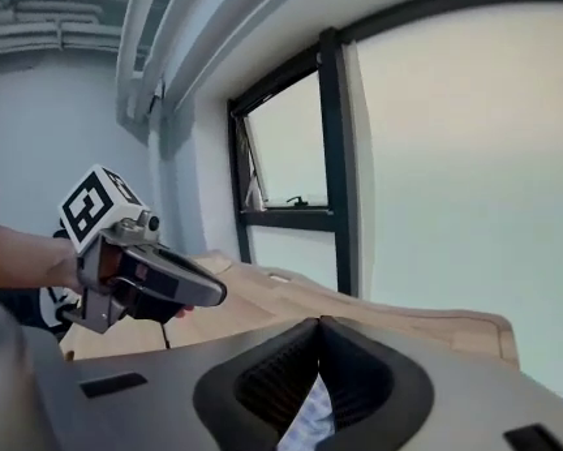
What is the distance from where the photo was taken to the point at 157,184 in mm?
1695

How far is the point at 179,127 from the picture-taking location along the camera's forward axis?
1588 mm

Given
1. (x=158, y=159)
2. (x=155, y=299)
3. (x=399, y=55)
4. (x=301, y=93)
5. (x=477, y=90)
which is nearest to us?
(x=155, y=299)

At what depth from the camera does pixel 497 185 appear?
415mm

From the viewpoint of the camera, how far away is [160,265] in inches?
7.06

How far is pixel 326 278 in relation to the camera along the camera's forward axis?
102.2cm

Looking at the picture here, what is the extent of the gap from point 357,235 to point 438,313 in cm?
52.2

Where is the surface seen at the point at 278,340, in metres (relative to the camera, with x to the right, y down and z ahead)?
(-0.003, 0.052, 0.084)

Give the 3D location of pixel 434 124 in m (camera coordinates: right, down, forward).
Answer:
(0.550, -0.379, 0.538)

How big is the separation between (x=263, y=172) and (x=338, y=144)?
788 millimetres

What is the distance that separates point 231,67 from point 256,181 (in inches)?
32.12

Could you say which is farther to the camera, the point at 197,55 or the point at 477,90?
the point at 197,55

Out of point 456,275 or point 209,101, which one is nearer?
point 456,275

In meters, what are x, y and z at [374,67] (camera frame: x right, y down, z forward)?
(0.376, -0.697, 0.650)

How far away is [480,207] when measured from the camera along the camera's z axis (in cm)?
47.3

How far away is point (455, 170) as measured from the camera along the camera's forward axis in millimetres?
518

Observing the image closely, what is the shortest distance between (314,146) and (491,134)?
2.713ft

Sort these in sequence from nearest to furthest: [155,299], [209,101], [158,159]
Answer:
[155,299] < [209,101] < [158,159]

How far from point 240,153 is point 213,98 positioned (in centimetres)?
46.6

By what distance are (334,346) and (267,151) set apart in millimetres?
1400

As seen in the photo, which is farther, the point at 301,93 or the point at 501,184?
the point at 301,93

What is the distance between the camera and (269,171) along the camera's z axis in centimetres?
140.4

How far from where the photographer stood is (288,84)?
3.209ft
